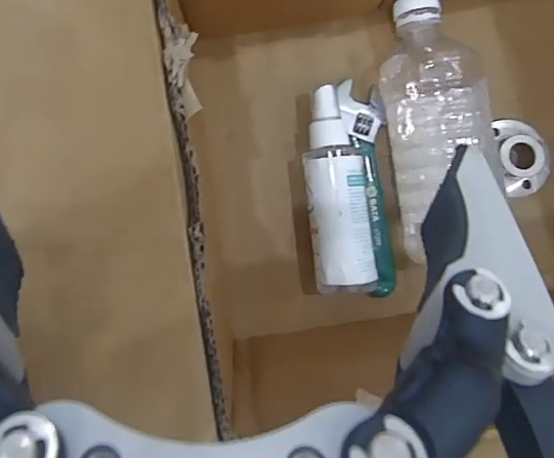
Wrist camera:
The surface at (483, 366) and the green-handled adjustable wrench at (379, 237): which one is nearer to the camera? Of the two, the surface at (483, 366) and the green-handled adjustable wrench at (379, 237), the one nearest the camera is the surface at (483, 366).
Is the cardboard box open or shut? The cardboard box is open.
What's the depth to the surface at (335, 245), in m? The camera is separated from the surface at (335, 245) by 0.329 m.
Tell me the distance from the viewpoint to the metal flange at (520, 161). Use m. The scene depth at the metal flange at (520, 161) is 0.359 m.
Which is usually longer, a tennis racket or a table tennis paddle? A tennis racket
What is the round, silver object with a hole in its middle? It looks like a metal flange.
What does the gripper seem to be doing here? It seems to be reaching into a cardboard box to pick up one of the items inside.
